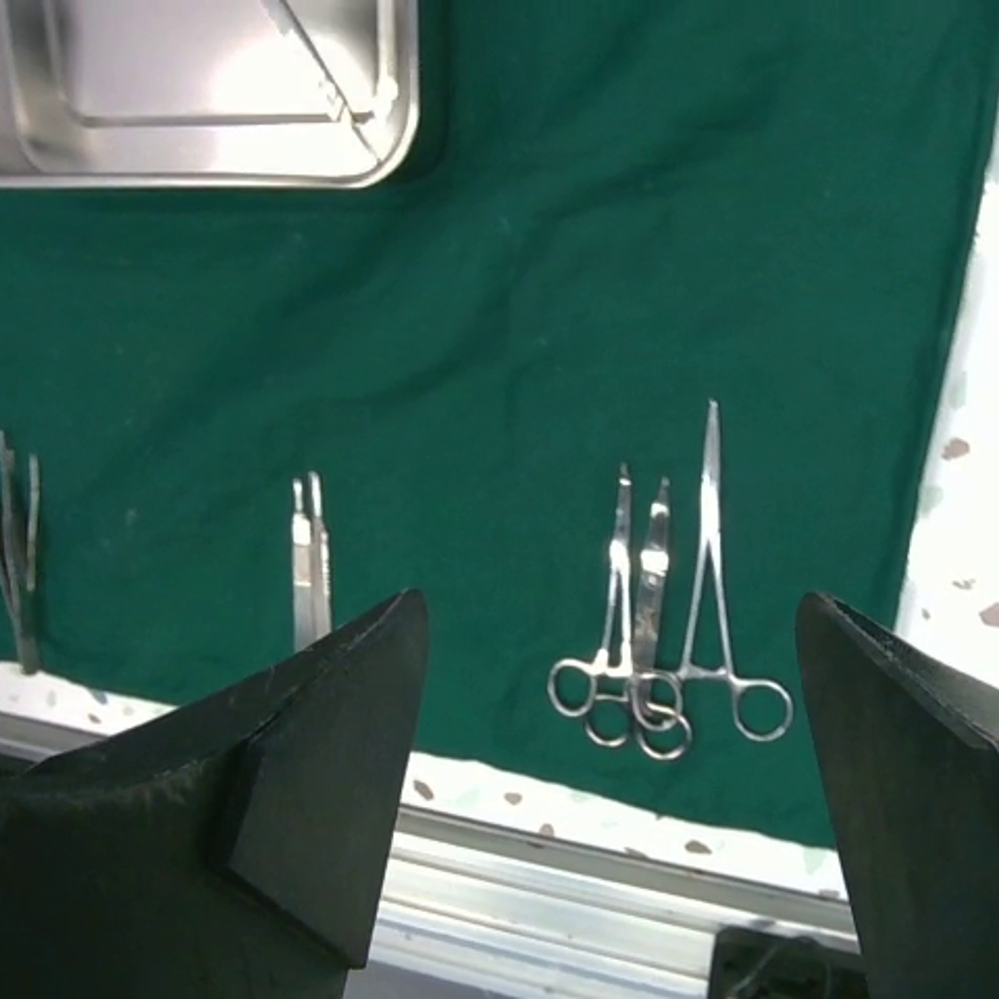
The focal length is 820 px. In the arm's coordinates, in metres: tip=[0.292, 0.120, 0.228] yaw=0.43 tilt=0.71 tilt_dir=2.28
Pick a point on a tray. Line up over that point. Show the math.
Tray: at (57, 92)
Spot straight below the gripper: (732, 457)
Error right in the image ≈ -0.324 m
Error up in the image ≈ 0.167 m
Image right, in the arm's axes = (cos(yaw), sin(yaw)) = (cos(0.43), sin(0.43)) = (0.909, 0.417)
Image up, in the arm's axes = (-sin(yaw), cos(yaw)) = (-0.417, 0.909)
Move = error right · image right + error up · image up = -0.324 · (0.909, 0.417) + 0.167 · (-0.417, 0.909) = (-0.364, 0.017) m
Goal = tip + move = (0.292, 0.120) + (-0.364, 0.017) = (-0.072, 0.137) m
Distance to move = √((-0.364)² + 0.017²) = 0.364 m
Lined up before the move (within 0.02 m)? 0.364 ≥ 0.02, so no
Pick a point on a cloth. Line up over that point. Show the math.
Cloth: at (681, 207)
Spot straight below the gripper: (732, 457)
Error right in the image ≈ -0.023 m
Error up in the image ≈ 0.104 m
Image right, in the arm's axes = (cos(yaw), sin(yaw)) = (cos(0.43), sin(0.43)) = (0.909, 0.417)
Image up, in the arm's axes = (-sin(yaw), cos(yaw)) = (-0.417, 0.909)
Move = error right · image right + error up · image up = -0.023 · (0.909, 0.417) + 0.104 · (-0.417, 0.909) = (-0.064, 0.085) m
Goal = tip + move = (0.292, 0.120) + (-0.064, 0.085) = (0.228, 0.205) m
Distance to move = √((-0.064)² + 0.085²) = 0.106 m
Lined up before the move (within 0.02 m)? 0.106 ≥ 0.02, so no
